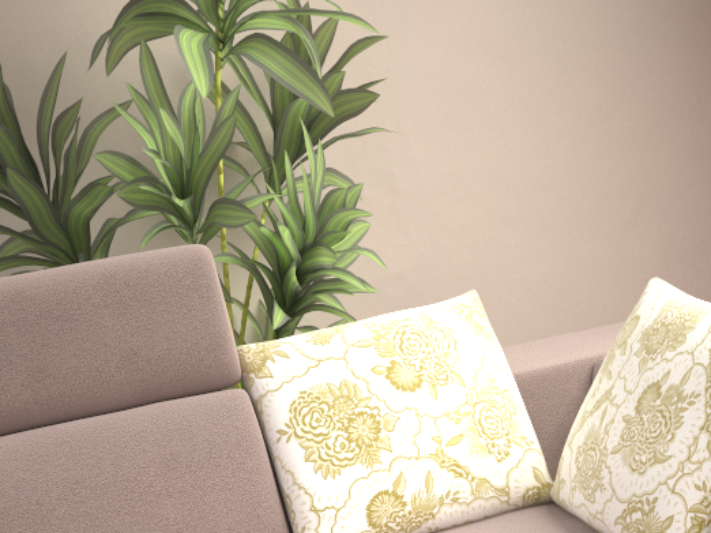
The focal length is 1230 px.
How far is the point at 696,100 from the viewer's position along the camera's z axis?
361 centimetres

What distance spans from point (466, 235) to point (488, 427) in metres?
1.22

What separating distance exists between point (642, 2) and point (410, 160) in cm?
77

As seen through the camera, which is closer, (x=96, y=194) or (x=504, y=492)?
(x=504, y=492)

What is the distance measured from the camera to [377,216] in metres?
3.36

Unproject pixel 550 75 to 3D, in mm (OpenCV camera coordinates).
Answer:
(520, -487, 3475)

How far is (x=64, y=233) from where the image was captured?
107 inches

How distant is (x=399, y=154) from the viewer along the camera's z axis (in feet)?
11.0

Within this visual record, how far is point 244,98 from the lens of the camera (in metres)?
3.24

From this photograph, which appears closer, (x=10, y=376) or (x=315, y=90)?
(x=10, y=376)

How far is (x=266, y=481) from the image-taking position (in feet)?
7.24

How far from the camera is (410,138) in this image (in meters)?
3.37

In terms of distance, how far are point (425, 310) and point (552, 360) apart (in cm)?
33

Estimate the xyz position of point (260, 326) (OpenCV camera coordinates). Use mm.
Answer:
(-246, 158, 3288)

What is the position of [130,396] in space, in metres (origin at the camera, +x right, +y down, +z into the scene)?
(-0.40, 0.23, 2.25)

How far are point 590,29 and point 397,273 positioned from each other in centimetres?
82

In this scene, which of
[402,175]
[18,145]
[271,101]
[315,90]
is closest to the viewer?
[315,90]

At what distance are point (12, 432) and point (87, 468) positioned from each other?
0.16 m

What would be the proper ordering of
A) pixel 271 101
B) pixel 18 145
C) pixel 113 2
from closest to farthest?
pixel 18 145
pixel 271 101
pixel 113 2

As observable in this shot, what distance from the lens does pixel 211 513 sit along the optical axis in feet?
7.08

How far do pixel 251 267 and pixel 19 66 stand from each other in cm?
77

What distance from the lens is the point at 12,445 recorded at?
7.10ft

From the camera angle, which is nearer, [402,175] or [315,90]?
[315,90]
